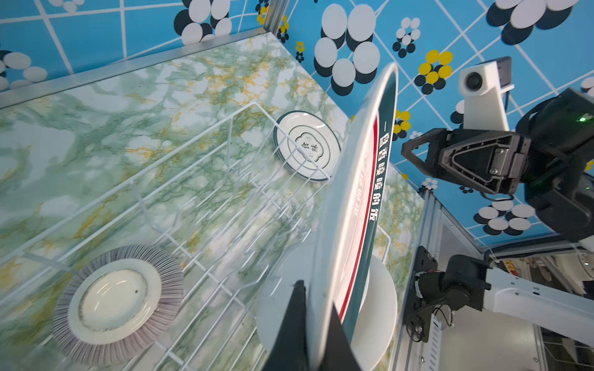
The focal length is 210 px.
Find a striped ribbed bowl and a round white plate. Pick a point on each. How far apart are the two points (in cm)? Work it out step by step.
Striped ribbed bowl: at (106, 326), depth: about 18.8 cm
Round white plate: at (306, 129), depth: about 52.3 cm
Difference in the image plane: about 29.0 cm
Depth difference = 52.3 - 18.8 = 33.5 cm
Straight-line distance = sqrt(difference in the image plane^2 + depth difference^2) = sqrt(29.0^2 + 33.5^2) = 44.3 cm
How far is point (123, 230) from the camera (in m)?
0.284
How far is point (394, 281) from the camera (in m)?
0.488
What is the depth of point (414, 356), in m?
0.432
